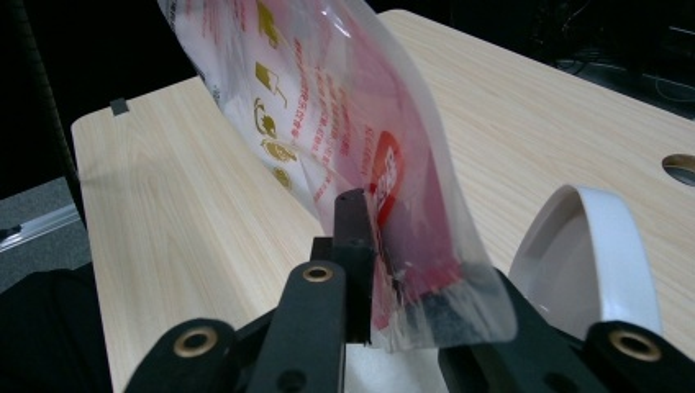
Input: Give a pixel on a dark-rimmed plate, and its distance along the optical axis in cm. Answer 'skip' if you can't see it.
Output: skip
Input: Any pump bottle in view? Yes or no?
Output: No.
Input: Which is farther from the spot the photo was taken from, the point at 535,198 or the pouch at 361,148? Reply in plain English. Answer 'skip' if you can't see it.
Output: I think the point at 535,198.
